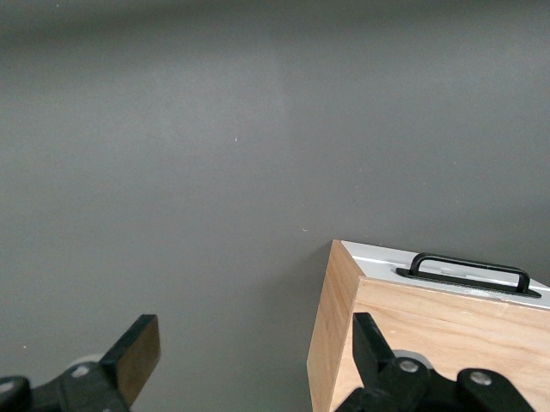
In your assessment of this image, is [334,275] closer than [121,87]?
Yes

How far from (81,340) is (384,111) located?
0.723 metres

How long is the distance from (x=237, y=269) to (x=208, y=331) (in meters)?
0.139

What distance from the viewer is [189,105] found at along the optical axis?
1.926 feet

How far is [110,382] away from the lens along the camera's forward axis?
0.107 meters

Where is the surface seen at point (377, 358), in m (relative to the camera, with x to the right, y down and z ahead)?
(0.034, 0.051, 0.114)

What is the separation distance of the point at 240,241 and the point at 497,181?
48.3 centimetres

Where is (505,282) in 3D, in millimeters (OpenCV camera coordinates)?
(333, 107, 483)

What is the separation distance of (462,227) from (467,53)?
308 millimetres

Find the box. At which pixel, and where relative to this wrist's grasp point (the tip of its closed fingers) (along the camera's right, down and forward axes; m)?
(430,343), offset (0.204, 0.108, 0.255)

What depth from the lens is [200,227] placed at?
617 millimetres

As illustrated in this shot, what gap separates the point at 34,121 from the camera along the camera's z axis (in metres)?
0.592

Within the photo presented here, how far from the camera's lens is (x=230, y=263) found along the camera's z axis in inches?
24.66

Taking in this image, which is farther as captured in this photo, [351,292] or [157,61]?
[157,61]

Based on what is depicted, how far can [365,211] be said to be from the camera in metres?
0.611

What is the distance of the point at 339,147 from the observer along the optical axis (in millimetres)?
596

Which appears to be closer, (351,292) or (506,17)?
(351,292)

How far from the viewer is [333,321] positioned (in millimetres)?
501
